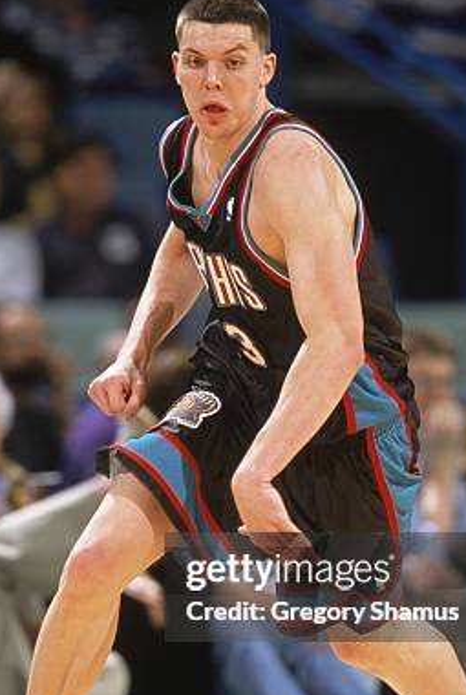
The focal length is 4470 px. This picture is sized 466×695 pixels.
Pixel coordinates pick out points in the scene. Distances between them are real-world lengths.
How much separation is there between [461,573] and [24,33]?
26.6 feet

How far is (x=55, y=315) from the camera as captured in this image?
18.4 metres

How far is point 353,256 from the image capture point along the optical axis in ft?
29.4

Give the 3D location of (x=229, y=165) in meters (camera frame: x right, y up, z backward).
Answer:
(-0.01, 0.36, -8.97)

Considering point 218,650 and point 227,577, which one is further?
point 218,650

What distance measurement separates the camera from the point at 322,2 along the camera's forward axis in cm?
2207

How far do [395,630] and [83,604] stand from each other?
2.54ft

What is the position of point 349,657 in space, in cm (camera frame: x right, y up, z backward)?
(24, -64, -920)

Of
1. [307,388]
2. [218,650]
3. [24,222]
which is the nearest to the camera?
[307,388]

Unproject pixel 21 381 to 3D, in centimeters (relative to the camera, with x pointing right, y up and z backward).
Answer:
(-76, -12, -1605)

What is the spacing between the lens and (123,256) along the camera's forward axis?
1905cm

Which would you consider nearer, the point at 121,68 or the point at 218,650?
the point at 218,650

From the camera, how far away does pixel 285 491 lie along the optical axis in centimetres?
903

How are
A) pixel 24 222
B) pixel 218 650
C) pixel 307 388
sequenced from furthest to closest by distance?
pixel 24 222
pixel 218 650
pixel 307 388

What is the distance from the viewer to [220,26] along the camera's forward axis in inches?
349

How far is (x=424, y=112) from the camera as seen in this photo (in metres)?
21.0

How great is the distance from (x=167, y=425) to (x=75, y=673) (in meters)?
0.58

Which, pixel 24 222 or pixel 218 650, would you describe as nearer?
pixel 218 650

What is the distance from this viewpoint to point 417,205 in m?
22.5

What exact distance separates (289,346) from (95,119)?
1217 centimetres

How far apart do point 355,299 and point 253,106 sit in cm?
57

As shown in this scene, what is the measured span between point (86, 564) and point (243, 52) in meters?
1.08

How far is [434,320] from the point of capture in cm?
1945
